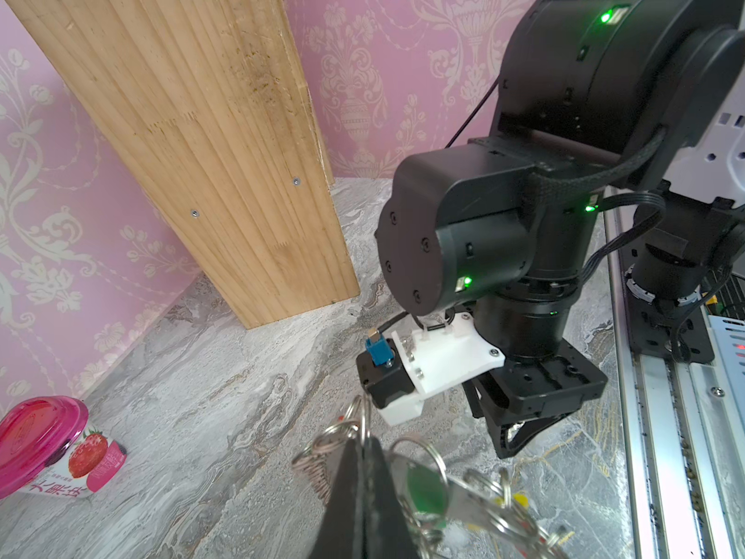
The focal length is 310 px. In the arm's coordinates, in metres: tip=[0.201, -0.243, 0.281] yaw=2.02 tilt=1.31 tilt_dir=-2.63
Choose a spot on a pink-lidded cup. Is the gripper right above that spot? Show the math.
Pink-lidded cup: pixel (46, 453)
Spot straight below the gripper: below the image
Gap right in the image ≈ -0.374 m
Gap up in the image ≈ 0.095 m
Image right, in the arm's axes = (cos(yaw), sin(yaw)) = (cos(2.02), sin(2.02)) = (-0.434, 0.901)
Image up, in the arm's axes = (-sin(yaw), cos(yaw)) = (-0.901, -0.434)
Move = gap right × image right + gap up × image up = -0.374 × (-0.434, 0.901) + 0.095 × (-0.901, -0.434) = (0.077, -0.378) m
New position = tip + move = (0.201, -0.243) + (0.077, -0.378) = (0.278, -0.621) m
Distance to move = √(0.077² + (-0.378)²) = 0.386 m
Lined up (within 0.02 m)? 0.386 ≥ 0.02, so no
